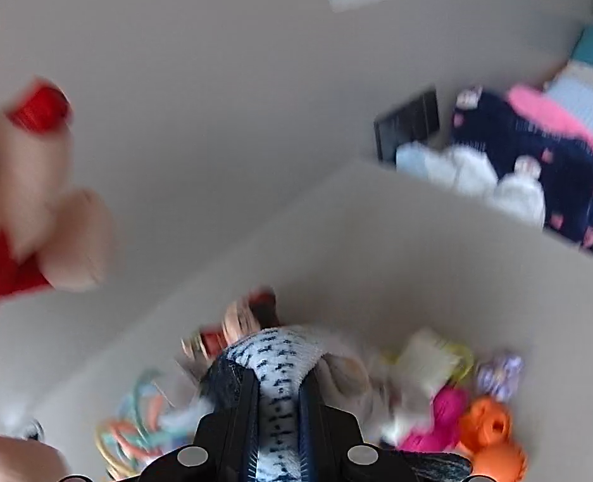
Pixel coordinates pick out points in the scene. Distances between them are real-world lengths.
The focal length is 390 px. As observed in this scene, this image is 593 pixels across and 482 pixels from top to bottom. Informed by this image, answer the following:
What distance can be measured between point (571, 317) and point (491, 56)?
68.3 cm

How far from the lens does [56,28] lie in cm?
23.6

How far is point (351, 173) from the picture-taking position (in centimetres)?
52.7

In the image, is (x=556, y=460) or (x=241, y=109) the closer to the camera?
(x=556, y=460)

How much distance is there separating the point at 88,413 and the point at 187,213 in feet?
0.79

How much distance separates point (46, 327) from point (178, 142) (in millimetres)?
237

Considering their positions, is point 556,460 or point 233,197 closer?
point 556,460

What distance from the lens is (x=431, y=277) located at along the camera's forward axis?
37.0 cm

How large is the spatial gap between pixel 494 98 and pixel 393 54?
0.625 feet

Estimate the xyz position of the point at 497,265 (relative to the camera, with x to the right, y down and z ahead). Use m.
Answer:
(0.207, 0.021, 0.360)

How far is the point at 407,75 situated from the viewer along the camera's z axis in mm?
559

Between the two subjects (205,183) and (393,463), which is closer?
(393,463)

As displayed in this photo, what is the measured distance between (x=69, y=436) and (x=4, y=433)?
12.9 centimetres

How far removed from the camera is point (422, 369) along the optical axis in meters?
0.27

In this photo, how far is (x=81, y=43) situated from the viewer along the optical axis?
257 millimetres

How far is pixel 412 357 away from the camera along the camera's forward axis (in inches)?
11.12

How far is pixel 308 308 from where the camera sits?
376 millimetres

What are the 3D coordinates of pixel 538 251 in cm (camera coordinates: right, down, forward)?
(26.2, 0.4, 36.1)

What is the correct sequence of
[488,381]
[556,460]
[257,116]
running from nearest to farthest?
[556,460]
[488,381]
[257,116]

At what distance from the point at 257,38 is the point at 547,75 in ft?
4.12

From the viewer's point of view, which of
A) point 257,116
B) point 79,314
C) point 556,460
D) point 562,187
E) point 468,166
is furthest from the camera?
point 468,166

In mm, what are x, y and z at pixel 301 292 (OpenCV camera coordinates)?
(5, 52, 392)

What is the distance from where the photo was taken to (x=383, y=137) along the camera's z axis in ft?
1.87
